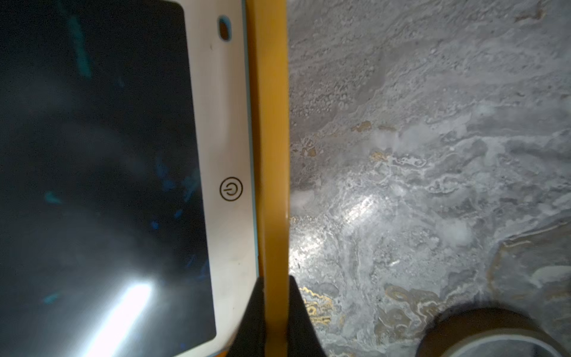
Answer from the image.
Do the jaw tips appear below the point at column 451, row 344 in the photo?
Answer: No.
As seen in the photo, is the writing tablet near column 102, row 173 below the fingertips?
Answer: No.
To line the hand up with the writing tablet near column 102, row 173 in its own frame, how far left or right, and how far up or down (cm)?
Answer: Move 7.8 centimeters left and 4.9 centimeters up.
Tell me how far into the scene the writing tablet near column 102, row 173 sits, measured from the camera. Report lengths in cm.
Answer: It's about 8.8 centimeters away.
